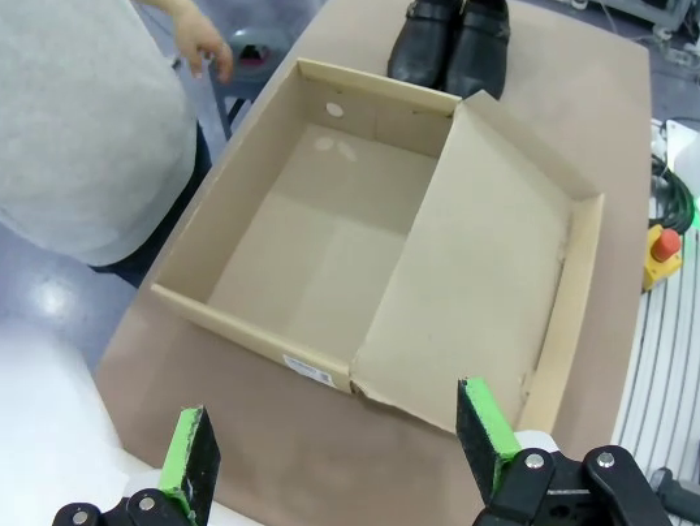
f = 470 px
How far does the point at (44, 296) lie from the point of view of this shot (mm)?
1541

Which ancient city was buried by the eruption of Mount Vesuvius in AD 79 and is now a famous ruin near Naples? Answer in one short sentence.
The city was Pompeii.

what depth is the point at (292, 18) at
In mm, please.
2133

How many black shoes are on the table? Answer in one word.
Two

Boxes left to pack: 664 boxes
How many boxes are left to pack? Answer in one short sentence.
There are 664 boxes left to pack.

So how far is the point at (44, 296) from the box at (327, 231) (mm)?
1504

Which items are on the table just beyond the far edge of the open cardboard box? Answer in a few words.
A pair of black shoes

Given 300 millimetres, is the point at (85, 85) nearer the camera than that? (Y/N)
N.

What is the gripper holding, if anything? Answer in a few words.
Nothing, it is empty

